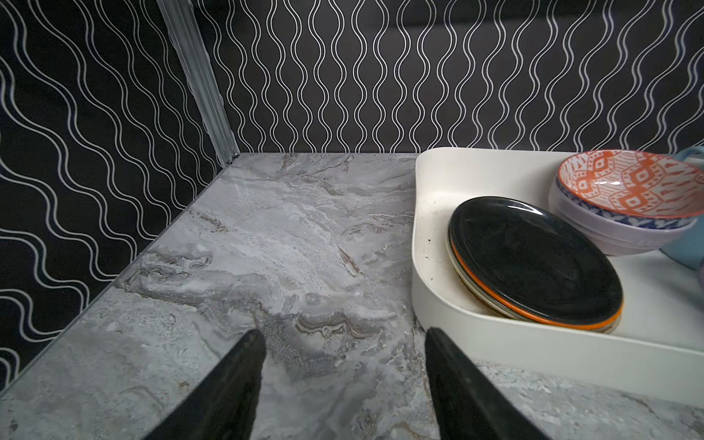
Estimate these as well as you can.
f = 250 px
Seen from the camera, the lavender bowl seen at (617, 240) lies at a depth of 25.0 cm.
Seen from the camera, the glossy round black plate seen at (534, 259) lies at a depth of 26.4 cm.
Seen from the camera, the orange-white patterned bowl seen at (628, 182) lies at a depth of 29.4 cm.
Seen from the camera, the spot at pixel (483, 67) lies at a depth of 45.1 cm.
Seen from the camera, the spot at pixel (63, 160) lies at a depth of 30.4 cm.
